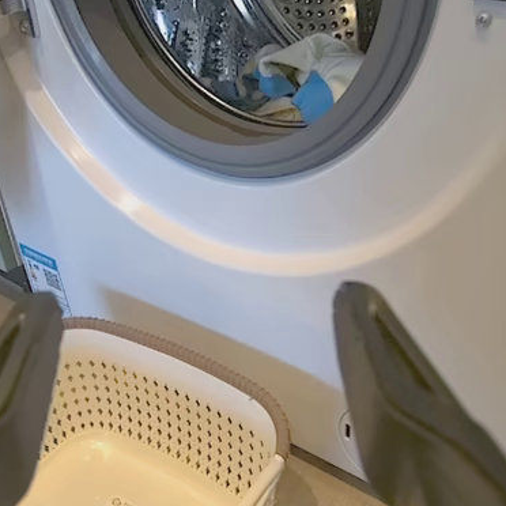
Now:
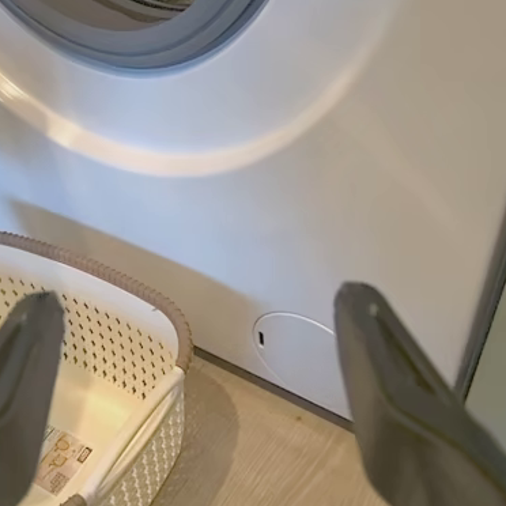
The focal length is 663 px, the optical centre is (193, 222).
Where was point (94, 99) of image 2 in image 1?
[199, 203]
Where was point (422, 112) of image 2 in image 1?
out of view
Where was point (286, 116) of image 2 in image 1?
[391, 225]
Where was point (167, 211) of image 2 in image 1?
[264, 306]
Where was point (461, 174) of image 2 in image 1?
out of view
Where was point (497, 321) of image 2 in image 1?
out of view
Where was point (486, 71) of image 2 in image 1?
out of view
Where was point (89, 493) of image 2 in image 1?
out of view
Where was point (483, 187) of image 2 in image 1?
out of view
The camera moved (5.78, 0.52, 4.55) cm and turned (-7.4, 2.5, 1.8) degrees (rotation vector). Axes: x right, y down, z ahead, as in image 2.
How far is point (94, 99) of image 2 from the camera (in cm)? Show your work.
In image 1: (199, 203)
Lens distortion: small
Corrected for the turn = (199, 203) rotated by (7.4, -2.5, -1.8) degrees = (168, 117)
Disparity in x = 168 - 94 = 74 px
Pixels from centre = 168 - 193 = -25 px
Depth = (focal length * move right - pixels from centre * move ahead) / disparity = (663 * 5.78 - (-25) * 4.55) / 74 = (3832.14 - (-113.75)) / 74 = 3945.89 / 74 = 53.3 cm
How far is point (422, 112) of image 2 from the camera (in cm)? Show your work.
In image 1: out of view, so can't triangulate
Depth: about 34.2 cm
